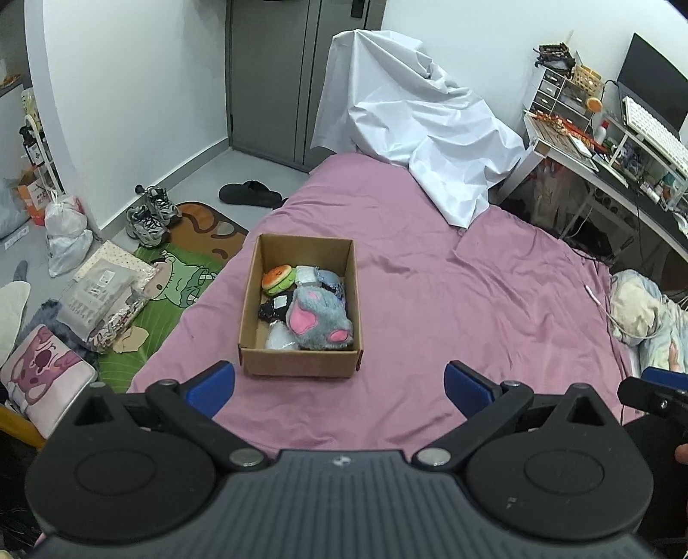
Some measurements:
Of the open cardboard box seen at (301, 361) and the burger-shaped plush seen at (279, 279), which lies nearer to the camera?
the open cardboard box
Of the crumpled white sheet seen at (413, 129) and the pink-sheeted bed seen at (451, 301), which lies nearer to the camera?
the pink-sheeted bed
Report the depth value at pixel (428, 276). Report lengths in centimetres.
roughly 57.6 centimetres
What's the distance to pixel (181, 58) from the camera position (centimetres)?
roughly 98.7 centimetres
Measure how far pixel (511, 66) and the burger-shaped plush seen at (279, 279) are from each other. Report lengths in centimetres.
roughly 106.8 centimetres
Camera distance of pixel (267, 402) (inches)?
roughly 16.1 inches
